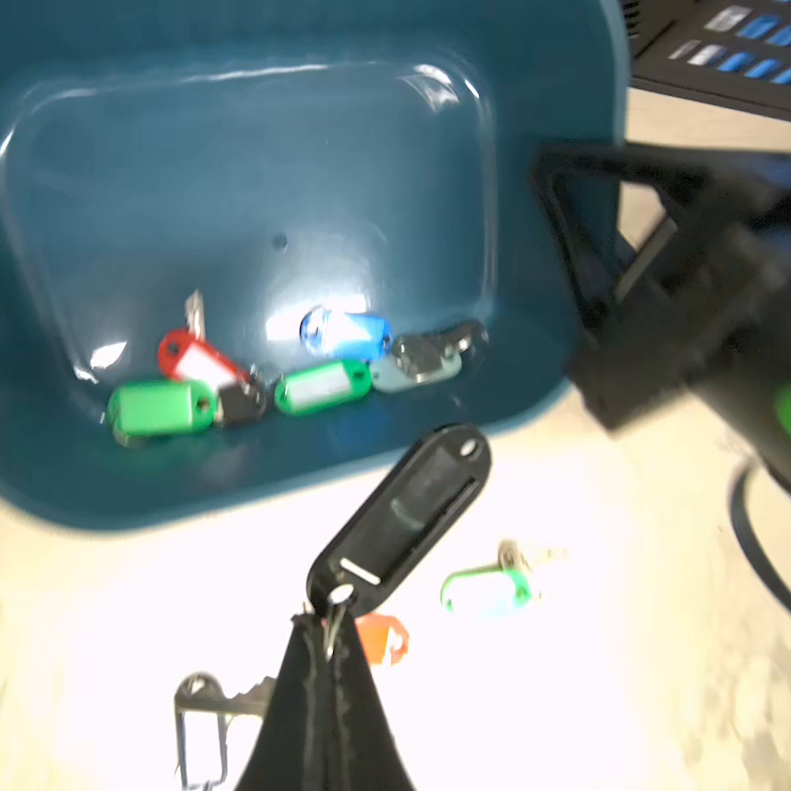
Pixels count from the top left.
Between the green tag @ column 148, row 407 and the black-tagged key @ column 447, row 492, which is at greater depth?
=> The green tag.
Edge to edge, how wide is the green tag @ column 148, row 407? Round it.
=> About 2 cm.
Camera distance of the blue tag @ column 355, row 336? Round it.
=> About 22 cm.
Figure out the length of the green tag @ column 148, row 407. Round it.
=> About 5 cm.
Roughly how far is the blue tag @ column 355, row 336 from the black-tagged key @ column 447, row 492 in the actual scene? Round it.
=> About 13 cm.
